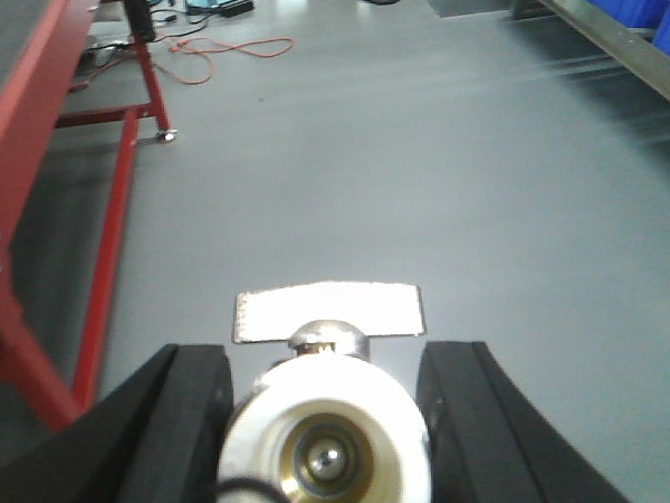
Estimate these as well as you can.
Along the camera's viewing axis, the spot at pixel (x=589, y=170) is 1.83 meters out.
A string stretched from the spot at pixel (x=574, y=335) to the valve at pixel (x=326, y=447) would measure 1.42 meters.
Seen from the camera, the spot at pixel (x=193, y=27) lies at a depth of 2.66 meters.
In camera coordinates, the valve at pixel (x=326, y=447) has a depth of 0.12 meters.
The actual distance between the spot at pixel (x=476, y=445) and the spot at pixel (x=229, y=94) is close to 2.29 meters.
